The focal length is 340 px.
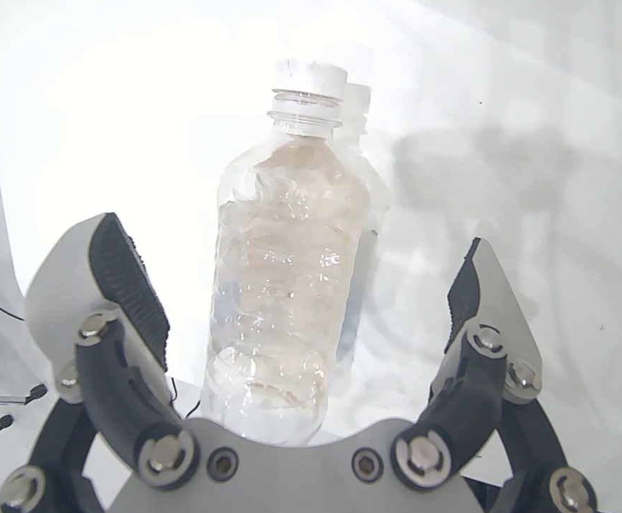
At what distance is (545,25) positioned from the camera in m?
0.128

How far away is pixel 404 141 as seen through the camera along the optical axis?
16.0 cm

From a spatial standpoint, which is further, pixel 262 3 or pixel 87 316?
pixel 262 3

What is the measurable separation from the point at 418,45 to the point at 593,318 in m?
0.152

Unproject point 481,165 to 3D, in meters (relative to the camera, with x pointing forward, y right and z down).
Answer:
(0.154, 0.078, -0.042)

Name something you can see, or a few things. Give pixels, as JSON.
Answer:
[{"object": "clear plastic bottle", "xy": [282, 272]}]

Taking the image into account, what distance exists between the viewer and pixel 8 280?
1.236 m

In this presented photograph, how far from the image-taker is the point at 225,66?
0.557 ft

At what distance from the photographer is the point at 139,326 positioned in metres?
0.097

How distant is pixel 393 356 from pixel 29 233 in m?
0.292

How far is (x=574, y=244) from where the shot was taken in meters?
0.155

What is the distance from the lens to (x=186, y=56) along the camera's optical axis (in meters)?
0.174

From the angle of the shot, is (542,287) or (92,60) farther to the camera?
(92,60)

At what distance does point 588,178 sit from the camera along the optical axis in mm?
144

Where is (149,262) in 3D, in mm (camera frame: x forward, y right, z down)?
(231, -112, 5)

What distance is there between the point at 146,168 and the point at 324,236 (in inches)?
5.34

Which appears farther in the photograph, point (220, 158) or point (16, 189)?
point (16, 189)

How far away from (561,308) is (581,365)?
0.033m
